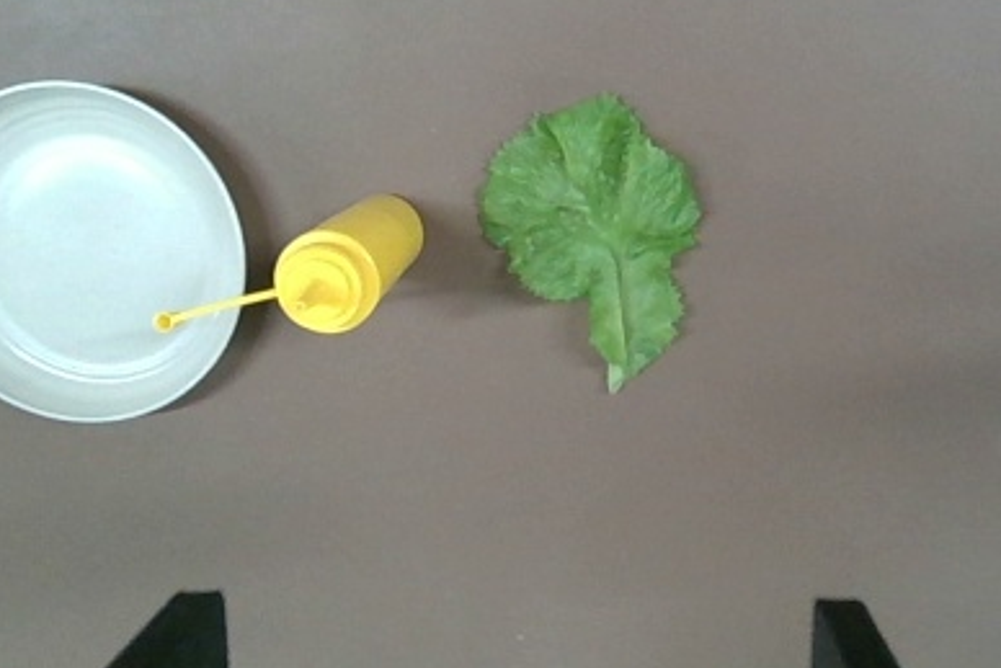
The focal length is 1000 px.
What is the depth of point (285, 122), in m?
0.575
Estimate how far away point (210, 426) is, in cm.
61.1
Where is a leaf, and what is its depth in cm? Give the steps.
Position in the image: (592, 210)
Opposite edges: (524, 131), (680, 316)
Span in pixels = √((680 − 524)² + (316 − 131)²) = 242 px
Real span ≈ 14.1 cm
Depth = focal length × real span ÷ span in pixels = 1000 × 14.1 ÷ 242 = 58.3 cm
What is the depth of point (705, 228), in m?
0.585
